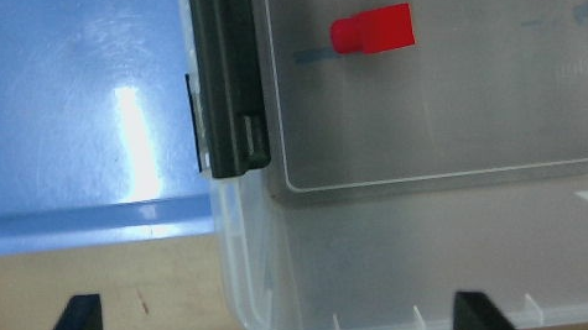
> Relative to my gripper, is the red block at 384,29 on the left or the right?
Pretty sure it's right.
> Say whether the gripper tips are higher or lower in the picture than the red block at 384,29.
The gripper tips are lower in the picture.
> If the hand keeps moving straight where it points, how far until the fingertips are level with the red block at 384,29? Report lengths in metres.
Roughly 0.265 m ahead of the tips.
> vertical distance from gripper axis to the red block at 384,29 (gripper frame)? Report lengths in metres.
Shift 0.076 m up to line up.
